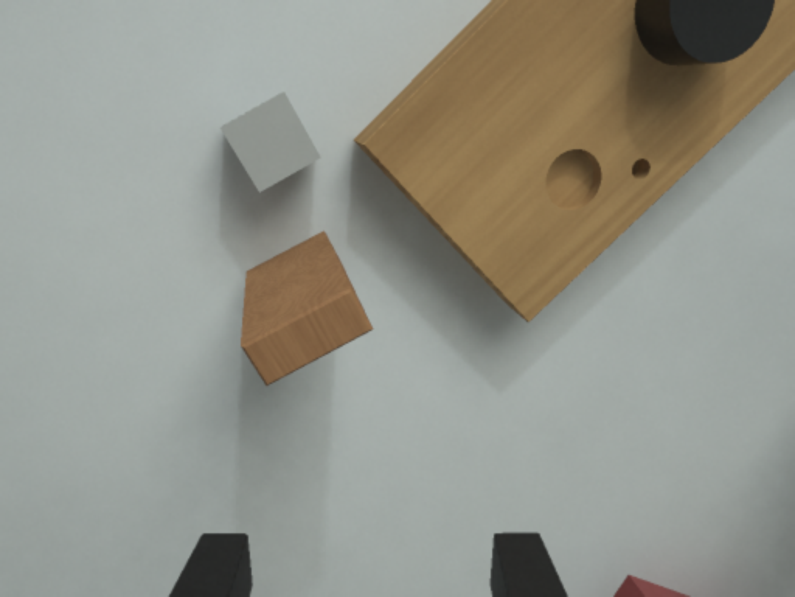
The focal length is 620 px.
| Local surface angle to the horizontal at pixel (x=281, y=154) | 0 degrees |
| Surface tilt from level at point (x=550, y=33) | 0 degrees |
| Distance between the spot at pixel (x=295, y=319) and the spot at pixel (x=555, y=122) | 0.119 meters |
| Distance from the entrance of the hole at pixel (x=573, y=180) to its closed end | 0.006 meters |
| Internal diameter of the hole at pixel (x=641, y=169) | 0.008 meters |
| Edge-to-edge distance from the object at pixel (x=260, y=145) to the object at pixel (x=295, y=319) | 0.026 meters |
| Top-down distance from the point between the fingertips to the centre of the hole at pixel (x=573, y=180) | 0.105 meters |
